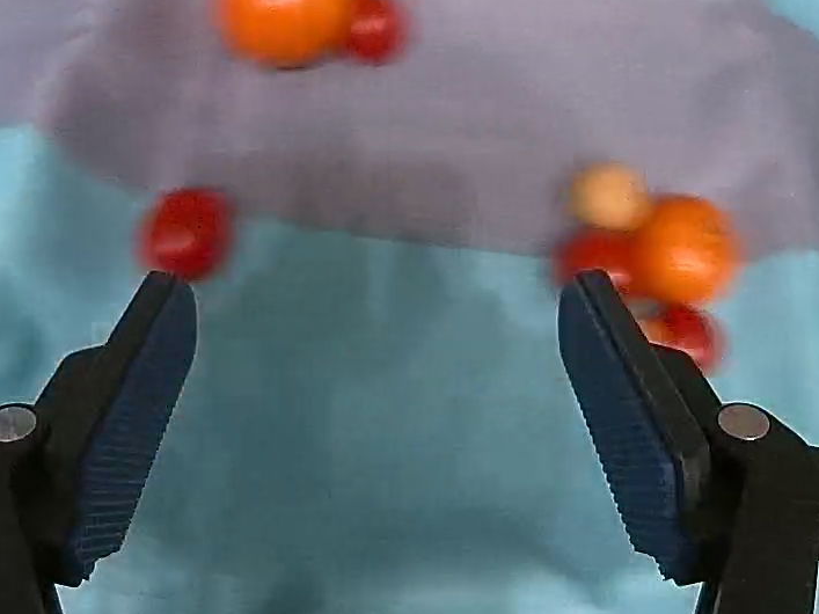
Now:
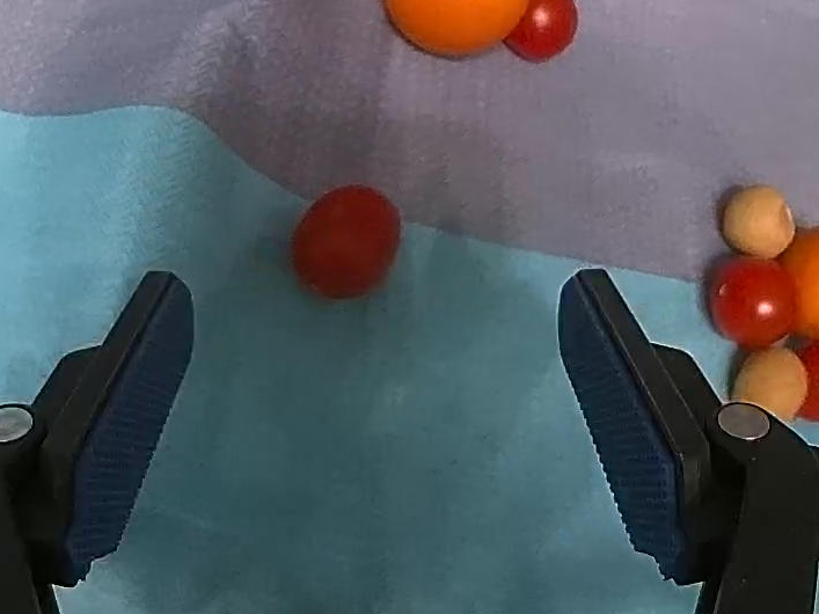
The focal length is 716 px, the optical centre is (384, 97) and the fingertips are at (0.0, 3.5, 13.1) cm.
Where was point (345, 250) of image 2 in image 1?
[185, 242]
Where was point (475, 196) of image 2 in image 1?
[315, 190]
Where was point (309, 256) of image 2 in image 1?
[153, 249]
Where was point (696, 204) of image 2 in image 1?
[545, 184]
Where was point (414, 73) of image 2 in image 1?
[251, 85]
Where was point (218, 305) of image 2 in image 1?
[78, 297]
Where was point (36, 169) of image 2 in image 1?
out of view
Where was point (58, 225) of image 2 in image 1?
out of view
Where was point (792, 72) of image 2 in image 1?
[648, 52]
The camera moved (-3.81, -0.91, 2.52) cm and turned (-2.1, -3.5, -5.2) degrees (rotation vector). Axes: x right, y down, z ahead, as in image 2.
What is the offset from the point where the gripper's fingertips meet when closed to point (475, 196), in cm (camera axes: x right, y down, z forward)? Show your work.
In image 1: (315, 190)
Lens distortion: small
Without the rotation = (315, 190) rotated by (2.1, 3.5, 5.2) degrees = (352, 159)
Shift in x = 352 - 475 = -123 px
Pixels from centre = 352 - 384 = -32 px
Depth = (focal length × move right - pixels from centre × move ahead) / shift = (716 × (-3.81) - (-32) × 2.52) / (-123) = (-2727.96 - (-80.64)) / (-123) = -2647.32 / (-123) = 21.5 cm
Right of the camera = (x - centre x) × depth / focal length = (475 - 384) × 21.5 / 716 = 2.7 cm
Down from the camera = (y - centre y) × depth / focal length = (196 - 97) × 21.5 / 716 = 3.0 cm
From the fingertips = (right, down, depth) - fingertips = (2.7, 3.0, 21.5) - (0.0, 3.5, 13.1) = (2.7, -0.5, 8.4) cm
Between the fingers? no
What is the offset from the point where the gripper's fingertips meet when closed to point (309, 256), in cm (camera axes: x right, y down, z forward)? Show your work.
In image 1: (153, 249)
Lens distortion: too large to triangulate
Depth ≈ 16.9 cm
Right of the camera = (x - centre x) × depth / focal length = (309 - 384) × 16.9 / 716 = -1.8 cm
Down from the camera = (y - centre y) × depth / focal length = (256 - 97) × 16.9 / 716 = 3.8 cm
From the fingertips = (right, down, depth) - fingertips = (-1.8, 3.8, 16.9) - (0.0, 3.5, 13.1) = (-1.8, 0.3, 3.8) cm
Between the fingers? no
